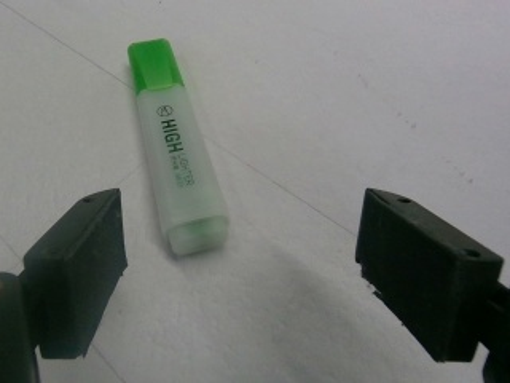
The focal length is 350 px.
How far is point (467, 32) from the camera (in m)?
0.21
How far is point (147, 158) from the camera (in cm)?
15.9
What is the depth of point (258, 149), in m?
0.16
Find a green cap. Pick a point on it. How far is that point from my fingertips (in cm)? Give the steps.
Where the fingertips would meet: pixel (237, 211), depth ≈ 11.2 cm
Green cap: pixel (155, 69), depth ≈ 17.2 cm
Ahead = object depth - fingertip depth = 17.2 - 11.2 = 6.0 cm
Right of the fingertips ≈ -3.6 cm
Down from the fingertips ≈ -6.7 cm
Total distance = √(ahead² + right² + down²) = √(6.0² + (-3.6)² + (-6.7)²) = 9.7 cm
